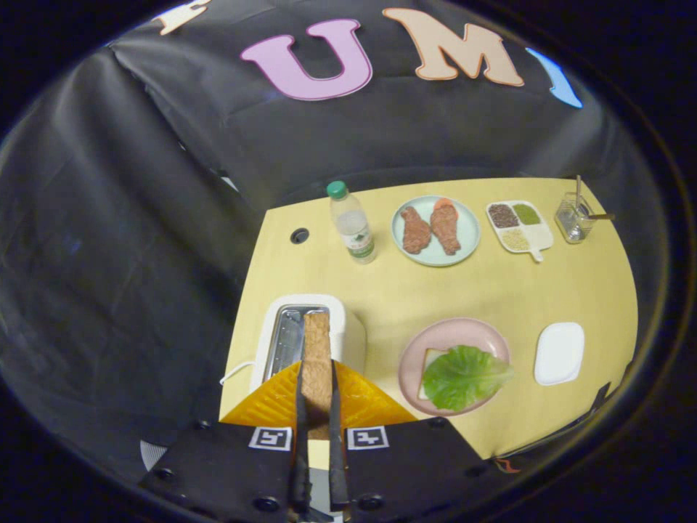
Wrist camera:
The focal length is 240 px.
Q: What's the length of the vector from the white toaster @ (345, 327) to the green lettuce leaf @ (465, 375), in centimetres?
A: 23.9 centimeters
Q: How far is the pink round plate @ (433, 341) from where the picture was taken, in centimetres?
A: 38.7 centimeters
Q: hey which is further back, the yellow table @ (505, 290) or the white toaster @ (345, 327)
A: The yellow table
Q: How far is the green lettuce leaf @ (465, 375) from where the picture was taken, in centimetres?
A: 32.2 centimeters
Q: Identify the one closer to the camera: the spot at (335, 194) or the spot at (281, 234).
A: The spot at (335, 194)
Q: How far apart are the pink round plate @ (433, 341) and the yellow table @ (505, 290) in real space, point to point, in centimetres?
A: 20.1 centimeters
